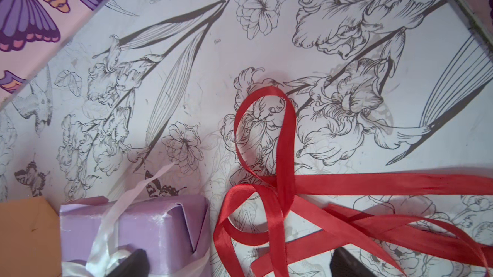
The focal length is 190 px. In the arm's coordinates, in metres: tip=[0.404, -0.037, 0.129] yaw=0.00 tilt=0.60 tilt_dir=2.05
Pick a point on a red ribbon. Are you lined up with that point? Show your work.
Red ribbon: at (282, 192)
Spot straight below the gripper: (268, 214)
Offset right in the picture ≈ 0.013 m
Offset up in the picture ≈ 0.019 m
Picture right, in the arm's axes = (cos(yaw), sin(yaw)) = (cos(0.00), sin(0.00)) = (1.000, 0.000)
Picture up, in the arm's axes = (-sin(yaw), cos(yaw)) = (0.000, 1.000)
Move = offset right × picture right + offset up × picture up = 0.013 × (1.000, 0.000) + 0.019 × (0.000, 1.000) = (0.013, 0.019) m
New position = tip + move = (0.404, -0.037) + (0.013, 0.019) = (0.417, -0.018) m
Distance to move = √(0.013² + 0.019²) = 0.023 m
Lined up (within 0.02 m)? 0.023 ≥ 0.02, so no
